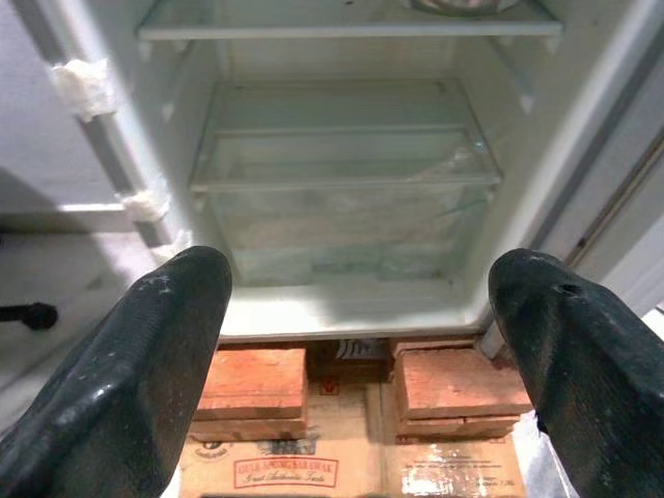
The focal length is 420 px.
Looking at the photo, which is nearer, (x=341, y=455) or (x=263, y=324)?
(x=263, y=324)

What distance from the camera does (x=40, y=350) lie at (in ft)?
2.744

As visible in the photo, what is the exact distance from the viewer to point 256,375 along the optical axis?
24.82 inches

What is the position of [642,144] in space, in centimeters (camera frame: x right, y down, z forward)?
(23.9, -7.7, 32.3)

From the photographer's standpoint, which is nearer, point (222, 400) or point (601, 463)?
point (601, 463)

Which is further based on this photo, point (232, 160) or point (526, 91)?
point (232, 160)

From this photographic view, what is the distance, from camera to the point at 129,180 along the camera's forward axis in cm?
37.1

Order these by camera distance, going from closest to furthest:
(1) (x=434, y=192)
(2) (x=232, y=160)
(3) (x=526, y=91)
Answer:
1. (3) (x=526, y=91)
2. (1) (x=434, y=192)
3. (2) (x=232, y=160)

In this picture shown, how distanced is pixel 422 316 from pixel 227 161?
0.373 metres

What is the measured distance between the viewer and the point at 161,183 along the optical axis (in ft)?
1.336

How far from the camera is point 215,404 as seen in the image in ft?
1.983

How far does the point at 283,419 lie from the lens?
65.5 cm

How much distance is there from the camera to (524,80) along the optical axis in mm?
440

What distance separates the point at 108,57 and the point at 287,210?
0.892 ft

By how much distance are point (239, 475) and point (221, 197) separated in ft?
1.626

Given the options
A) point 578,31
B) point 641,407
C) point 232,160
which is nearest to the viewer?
point 641,407

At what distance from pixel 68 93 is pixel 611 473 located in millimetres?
368

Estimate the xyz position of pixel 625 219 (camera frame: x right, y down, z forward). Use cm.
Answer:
(26.9, -2.3, 38.5)

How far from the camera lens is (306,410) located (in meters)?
0.708

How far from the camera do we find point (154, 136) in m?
0.393

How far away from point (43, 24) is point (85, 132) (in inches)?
3.21

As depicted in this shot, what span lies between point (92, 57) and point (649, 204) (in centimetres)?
47.0

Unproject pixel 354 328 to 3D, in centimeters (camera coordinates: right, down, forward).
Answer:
(2.7, 12.7, 62.9)
